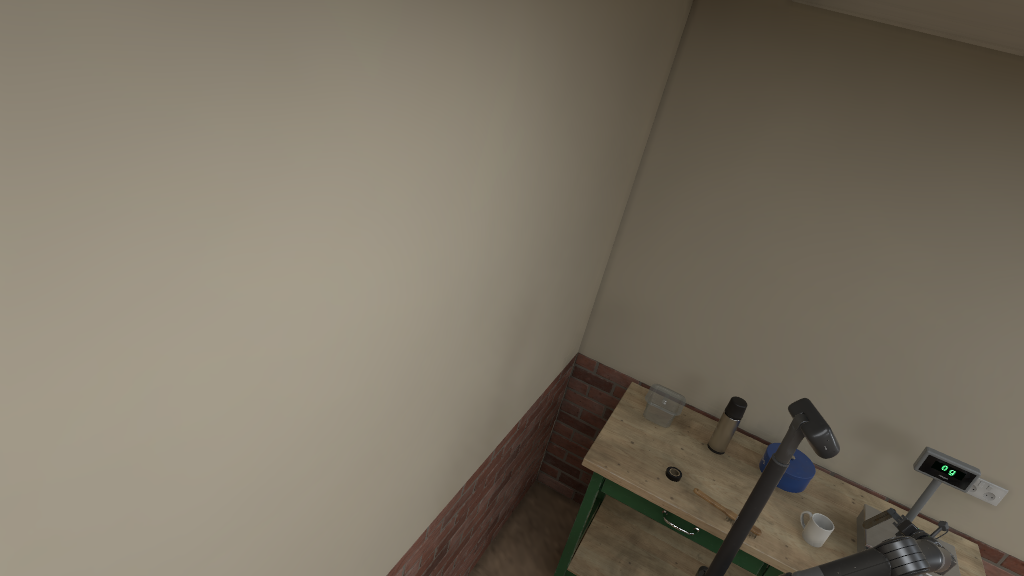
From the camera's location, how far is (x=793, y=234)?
2.41 meters

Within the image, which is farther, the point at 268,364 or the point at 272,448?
the point at 272,448

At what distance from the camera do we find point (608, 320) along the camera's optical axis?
9.566 ft

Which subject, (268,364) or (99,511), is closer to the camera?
(99,511)

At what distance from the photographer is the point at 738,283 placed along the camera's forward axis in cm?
257.5

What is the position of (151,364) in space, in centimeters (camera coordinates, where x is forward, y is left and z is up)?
(71.4, 42.0, -8.9)

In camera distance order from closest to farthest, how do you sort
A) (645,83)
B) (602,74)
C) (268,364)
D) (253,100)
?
(253,100) → (268,364) → (602,74) → (645,83)

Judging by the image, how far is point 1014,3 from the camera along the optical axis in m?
0.64

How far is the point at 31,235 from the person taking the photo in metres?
0.54

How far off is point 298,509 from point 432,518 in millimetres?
881

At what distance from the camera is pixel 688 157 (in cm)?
249.4

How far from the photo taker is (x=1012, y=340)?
2.20 m

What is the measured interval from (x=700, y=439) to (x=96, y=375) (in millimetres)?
2436

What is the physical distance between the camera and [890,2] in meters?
1.06

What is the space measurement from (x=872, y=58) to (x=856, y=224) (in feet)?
1.92

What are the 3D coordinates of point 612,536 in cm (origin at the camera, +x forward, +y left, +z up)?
(293.1, -48.0, -118.8)

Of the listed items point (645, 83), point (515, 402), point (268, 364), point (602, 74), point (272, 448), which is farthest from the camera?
point (515, 402)

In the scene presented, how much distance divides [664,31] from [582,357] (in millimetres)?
1560

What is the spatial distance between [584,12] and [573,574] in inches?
91.47

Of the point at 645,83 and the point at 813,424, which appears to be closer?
the point at 813,424

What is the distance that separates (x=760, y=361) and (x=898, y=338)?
20.42 inches

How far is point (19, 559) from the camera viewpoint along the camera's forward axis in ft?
2.17

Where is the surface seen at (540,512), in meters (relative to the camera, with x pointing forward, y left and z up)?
(3.284, -0.153, -1.202)
